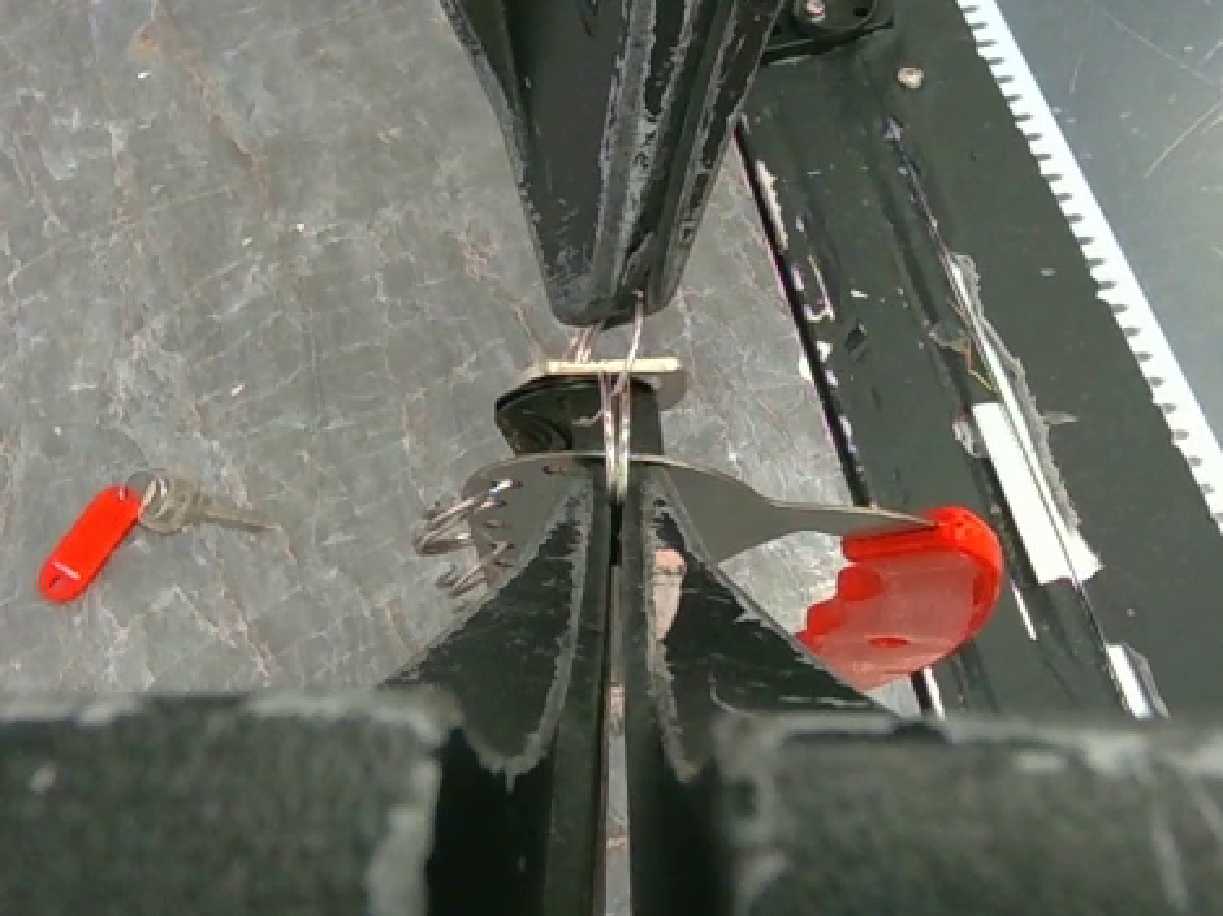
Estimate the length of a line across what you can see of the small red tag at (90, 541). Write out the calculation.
Actual size ~ 4.7 cm
Edge pixels: (50, 596), (129, 490)
Apparent size = sqrt((129 - 50)**2 + (596 - 490)**2) = 132 px
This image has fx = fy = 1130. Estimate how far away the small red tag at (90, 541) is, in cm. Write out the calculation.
Depth = focal length * actual size / apparent size = 1130 * 4.7 / 132 = 40.2 cm
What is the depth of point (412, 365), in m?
0.452
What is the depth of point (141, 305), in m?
0.478
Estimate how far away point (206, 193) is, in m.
0.505
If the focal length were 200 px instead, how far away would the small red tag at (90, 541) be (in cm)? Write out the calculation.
Depth = focal length * actual size / apparent size = 200 * 4.7 / 132 = 7.1 cm
